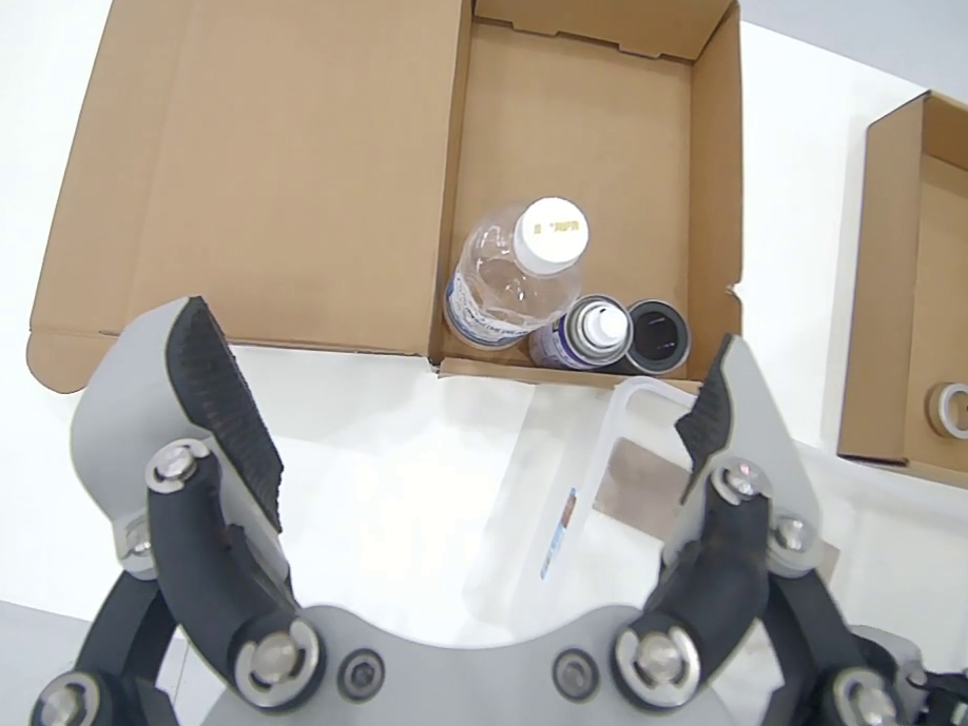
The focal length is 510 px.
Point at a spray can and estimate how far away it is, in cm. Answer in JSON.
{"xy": [586, 335], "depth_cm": 29.5}
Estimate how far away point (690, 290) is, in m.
0.420
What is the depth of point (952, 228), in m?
0.473
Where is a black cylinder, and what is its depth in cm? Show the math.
Position in the image: (655, 339)
Endpoints: (648, 374), (665, 302)
Size in the image = sqrt((665 - 648)**2 + (374 - 302)**2) = 74 px
True size ~ 5.0 cm
Distance from the camera = focal length * true size / size in the image = 510 * 5.0 / 74 = 34.5 cm
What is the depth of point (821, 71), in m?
0.478
